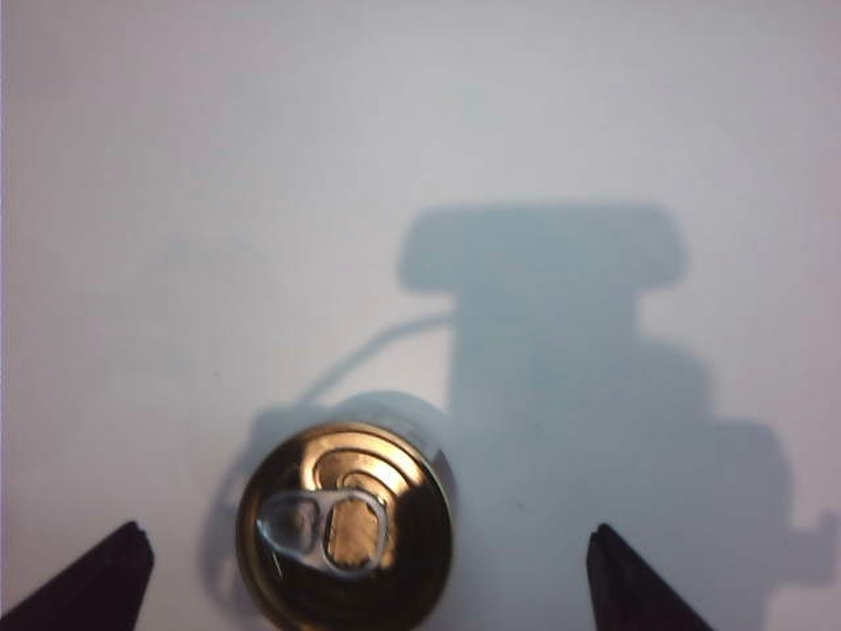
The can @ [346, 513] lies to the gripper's left.
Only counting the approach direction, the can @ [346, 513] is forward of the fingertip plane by 4 cm.
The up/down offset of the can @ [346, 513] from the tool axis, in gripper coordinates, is 4 cm down.
